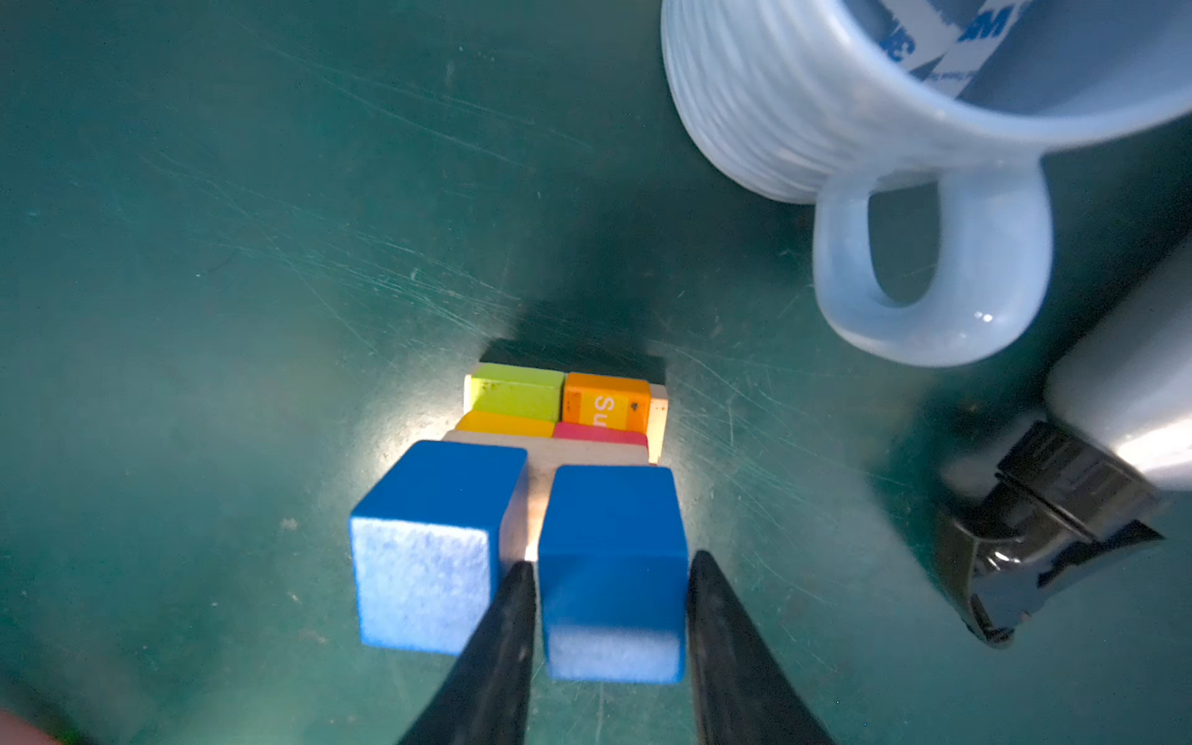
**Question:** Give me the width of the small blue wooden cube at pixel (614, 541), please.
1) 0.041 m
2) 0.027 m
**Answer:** 2

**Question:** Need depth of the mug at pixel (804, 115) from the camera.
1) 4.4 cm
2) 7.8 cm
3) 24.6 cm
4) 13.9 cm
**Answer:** 2

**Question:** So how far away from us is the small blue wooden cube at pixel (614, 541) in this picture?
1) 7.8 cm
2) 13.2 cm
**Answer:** 1

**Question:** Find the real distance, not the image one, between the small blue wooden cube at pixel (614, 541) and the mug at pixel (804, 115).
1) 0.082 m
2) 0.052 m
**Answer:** 1

